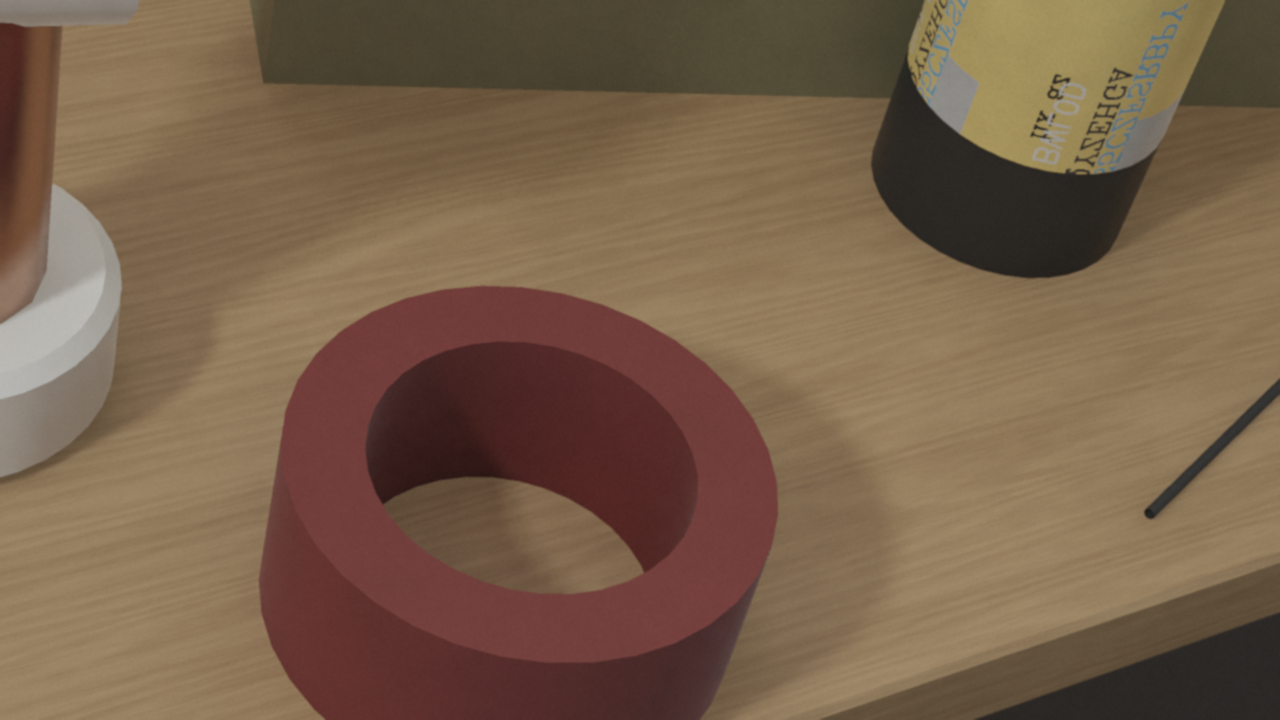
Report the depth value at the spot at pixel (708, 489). About 0.596 metres.
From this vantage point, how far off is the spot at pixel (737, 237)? About 0.733 metres.
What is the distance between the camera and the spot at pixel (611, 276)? About 0.711 metres.
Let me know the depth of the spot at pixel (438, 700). About 0.564 metres.
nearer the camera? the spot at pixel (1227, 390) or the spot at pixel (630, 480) The spot at pixel (630, 480).
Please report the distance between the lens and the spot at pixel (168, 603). About 0.603 metres.
